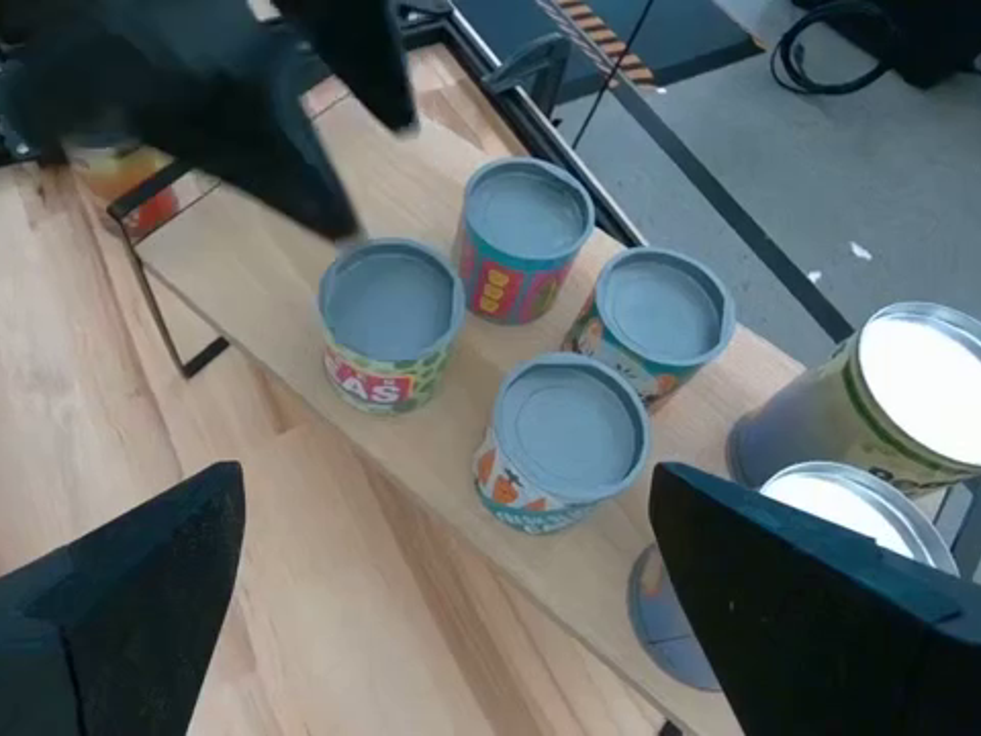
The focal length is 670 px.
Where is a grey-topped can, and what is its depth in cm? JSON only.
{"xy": [561, 452], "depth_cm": 27.0}
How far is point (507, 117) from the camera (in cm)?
63.2
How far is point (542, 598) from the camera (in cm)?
29.1
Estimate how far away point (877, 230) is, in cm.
173.0
